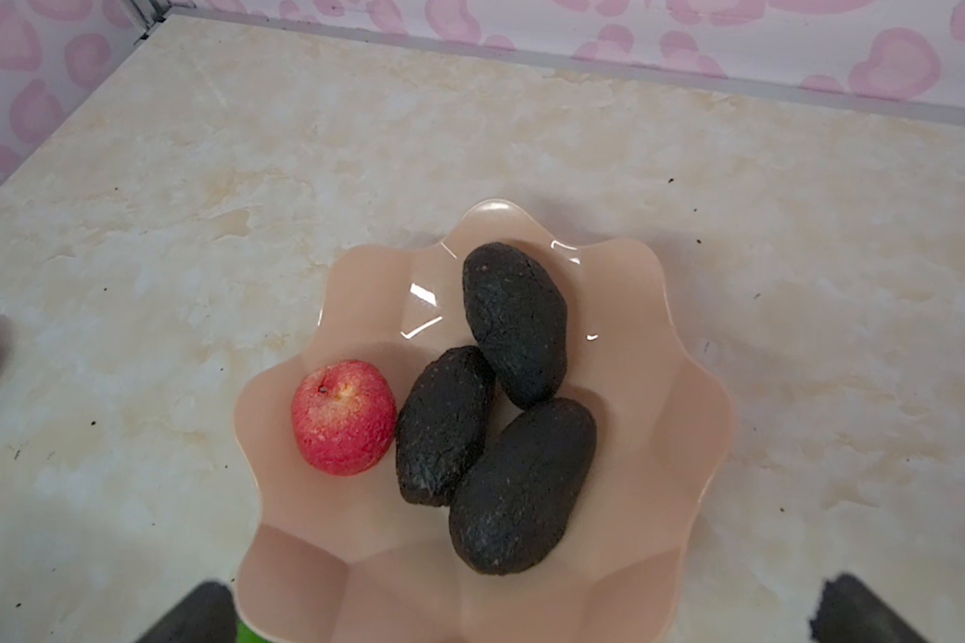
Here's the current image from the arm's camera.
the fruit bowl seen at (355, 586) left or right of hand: Left
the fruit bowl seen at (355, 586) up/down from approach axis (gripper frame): 0.19m down
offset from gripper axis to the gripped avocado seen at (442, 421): 0.04m to the left, 0.13m down
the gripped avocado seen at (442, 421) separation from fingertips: 0.24m
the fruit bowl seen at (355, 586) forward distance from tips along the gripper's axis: 0.15m
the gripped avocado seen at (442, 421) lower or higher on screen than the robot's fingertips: Higher
